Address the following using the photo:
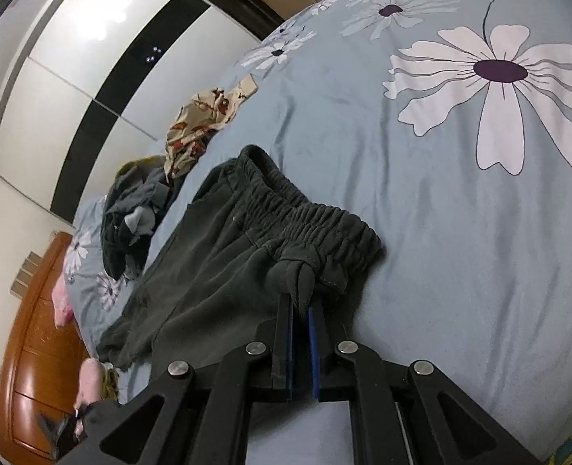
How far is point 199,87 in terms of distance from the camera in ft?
4.73

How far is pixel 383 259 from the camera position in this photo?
0.443 feet

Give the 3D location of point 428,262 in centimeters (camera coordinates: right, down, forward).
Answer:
(7.4, 1.5, 11.3)

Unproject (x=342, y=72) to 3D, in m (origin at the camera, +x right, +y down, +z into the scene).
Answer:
(0.070, -0.207, 0.265)

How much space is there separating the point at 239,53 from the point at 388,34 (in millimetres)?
1591

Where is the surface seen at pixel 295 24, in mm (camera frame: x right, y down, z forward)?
(26, -745, 654)

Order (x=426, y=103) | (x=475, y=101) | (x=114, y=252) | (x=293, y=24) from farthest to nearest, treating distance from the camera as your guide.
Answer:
(x=293, y=24)
(x=114, y=252)
(x=426, y=103)
(x=475, y=101)

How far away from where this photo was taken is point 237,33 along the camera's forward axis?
128.6 centimetres

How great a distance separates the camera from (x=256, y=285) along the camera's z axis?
0.16 meters

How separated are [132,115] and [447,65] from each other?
1880mm

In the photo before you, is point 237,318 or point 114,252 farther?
point 114,252

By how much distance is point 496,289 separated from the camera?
0.08 meters

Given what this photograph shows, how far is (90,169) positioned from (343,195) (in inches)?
81.95

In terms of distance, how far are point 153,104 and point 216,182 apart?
162.4 centimetres

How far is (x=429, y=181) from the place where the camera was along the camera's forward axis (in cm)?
13.1

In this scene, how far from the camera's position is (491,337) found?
73 millimetres

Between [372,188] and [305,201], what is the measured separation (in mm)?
57

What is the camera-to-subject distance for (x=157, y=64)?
4.060 ft

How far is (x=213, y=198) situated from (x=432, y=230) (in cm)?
24.6

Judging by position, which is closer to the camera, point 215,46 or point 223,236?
point 223,236

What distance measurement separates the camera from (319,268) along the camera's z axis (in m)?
0.13

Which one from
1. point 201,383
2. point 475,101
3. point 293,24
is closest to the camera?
point 201,383

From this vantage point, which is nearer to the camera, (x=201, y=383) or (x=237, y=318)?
(x=201, y=383)
